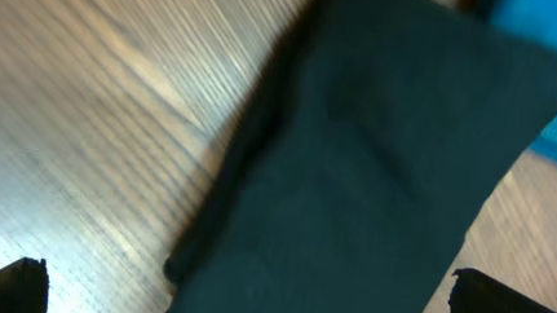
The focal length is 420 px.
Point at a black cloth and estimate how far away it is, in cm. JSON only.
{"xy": [405, 101], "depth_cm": 21.8}
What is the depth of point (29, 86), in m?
0.221
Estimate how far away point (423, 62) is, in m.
0.216
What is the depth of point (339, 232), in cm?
22.0
